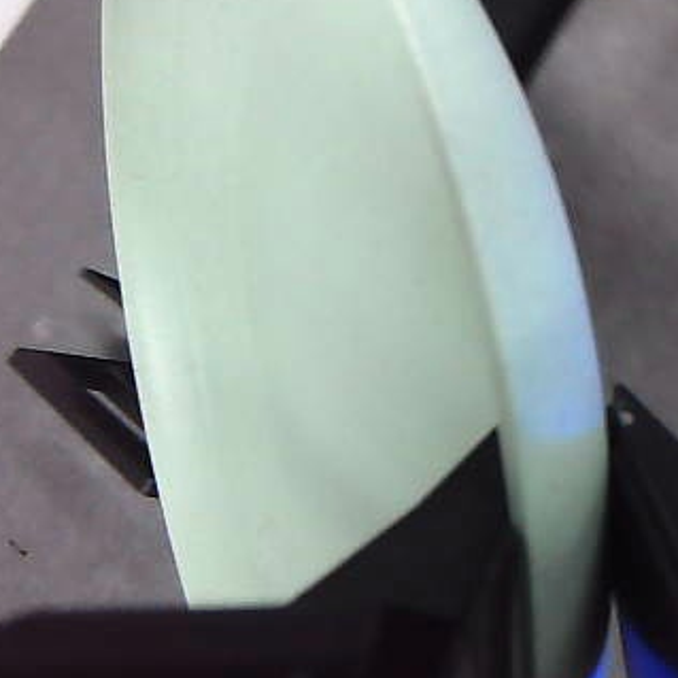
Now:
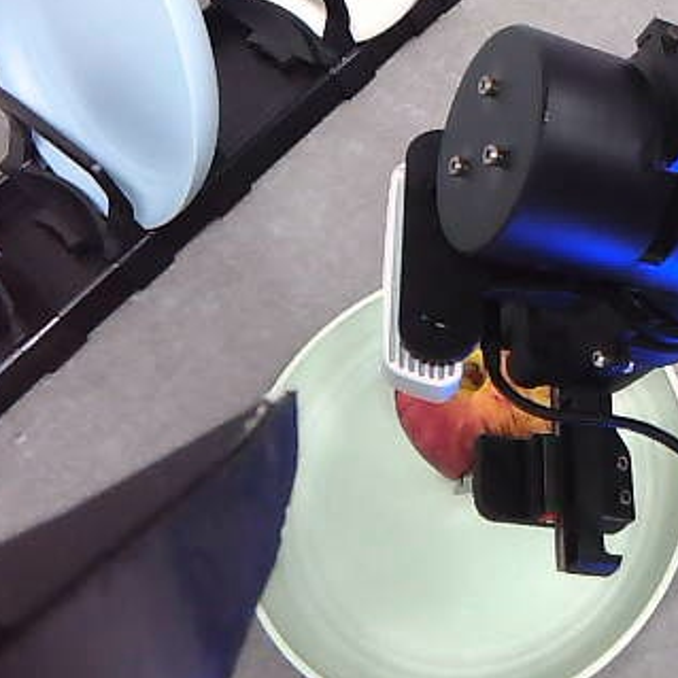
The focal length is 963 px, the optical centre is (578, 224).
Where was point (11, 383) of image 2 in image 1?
hidden
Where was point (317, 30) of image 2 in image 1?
out of view
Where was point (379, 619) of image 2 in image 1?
out of view
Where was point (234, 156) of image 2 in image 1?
hidden
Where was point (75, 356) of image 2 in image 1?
hidden
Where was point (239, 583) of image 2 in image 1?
on the gripper
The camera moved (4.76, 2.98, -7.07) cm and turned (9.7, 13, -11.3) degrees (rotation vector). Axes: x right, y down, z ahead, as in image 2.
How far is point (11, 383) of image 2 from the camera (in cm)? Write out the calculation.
Match in image 1: hidden, so can't triangulate
Depth ≈ 48.9 cm
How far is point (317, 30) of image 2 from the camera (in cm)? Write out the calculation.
Match in image 1: out of view, so can't triangulate
Depth ≈ 57.6 cm
